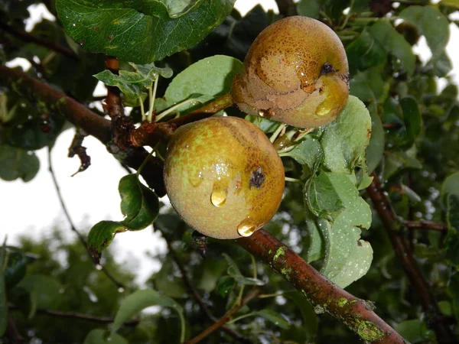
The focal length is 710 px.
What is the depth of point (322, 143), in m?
0.297
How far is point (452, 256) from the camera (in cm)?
40.5
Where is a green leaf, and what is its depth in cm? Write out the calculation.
Position in the image: (345, 231)
Endpoints: (343, 174), (346, 284)
Apparent size = sqrt((346 - 343)**2 + (284 - 174)**2) = 110 px
Physical size ~ 4.7 cm
Distance = focal length * physical size / apparent size = 710 * 4.7 / 110 = 30.3 cm
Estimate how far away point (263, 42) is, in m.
0.274
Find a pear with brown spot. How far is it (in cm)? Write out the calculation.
Position in the image: (222, 176)
Endpoints: (186, 124), (261, 225)
Apparent size = sqrt((261 - 186)**2 + (225 - 124)**2) = 126 px
Physical size ~ 4.7 cm
Distance = focal length * physical size / apparent size = 710 * 4.7 / 126 = 26.5 cm
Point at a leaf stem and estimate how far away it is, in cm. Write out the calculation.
Position in the image: (175, 108)
Endpoints: (154, 121), (196, 98)
Apparent size = sqrt((196 - 154)**2 + (121 - 98)**2) = 48 px
Physical size ~ 2.1 cm
Distance = focal length * physical size / apparent size = 710 * 2.1 / 48 = 31.1 cm
